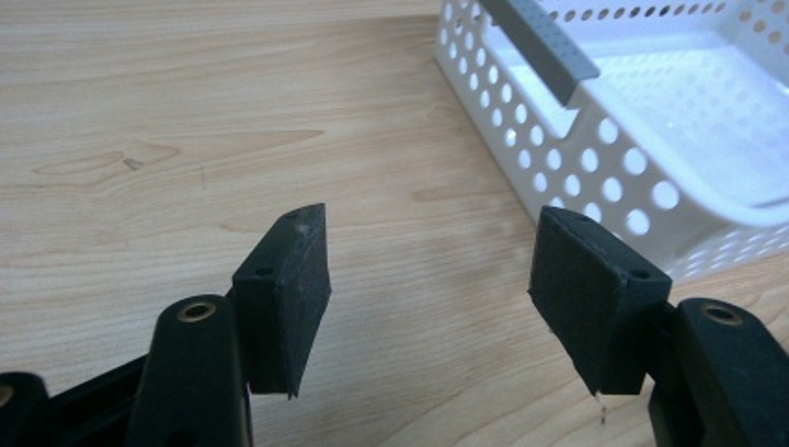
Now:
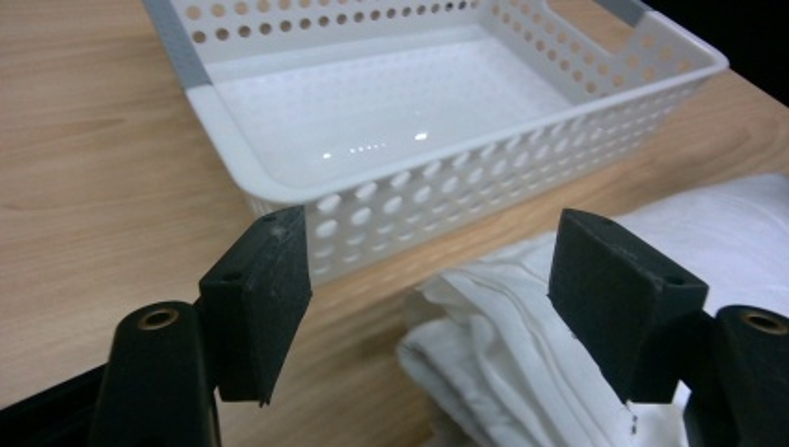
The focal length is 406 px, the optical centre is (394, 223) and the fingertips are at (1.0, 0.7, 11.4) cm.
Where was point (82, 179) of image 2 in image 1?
[290, 200]
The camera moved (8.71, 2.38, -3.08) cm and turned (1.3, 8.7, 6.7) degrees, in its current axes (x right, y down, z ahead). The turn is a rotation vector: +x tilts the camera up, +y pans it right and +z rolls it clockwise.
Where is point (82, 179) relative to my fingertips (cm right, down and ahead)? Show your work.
Match in image 1: (290, 200)
Lens distortion: small
Corrected for the turn = (290, 200) rotated by (-1.3, -8.7, -6.7) degrees = (220, 225)
Disparity in x = 220 - 82 = 138 px
Pixels from centre = 220 - 394 = -174 px
Depth = (focal length * move right - pixels from centre * move ahead) / disparity = (406 * 8.71 - (-174) * (-3.08)) / 138 = (3536.26 - 535.92) / 138 = 3000.34 / 138 = 21.7 cm
Right of the camera ≈ -16.9 cm
Down from the camera ≈ -2.4 cm
Offset = (right, down, depth) - fingertips = (-16.9, -2.4, 21.7) - (1.0, 0.7, 11.4) = (-17.9, -3.1, 10.3) cm
Would the fingertips close on that exact spot? no
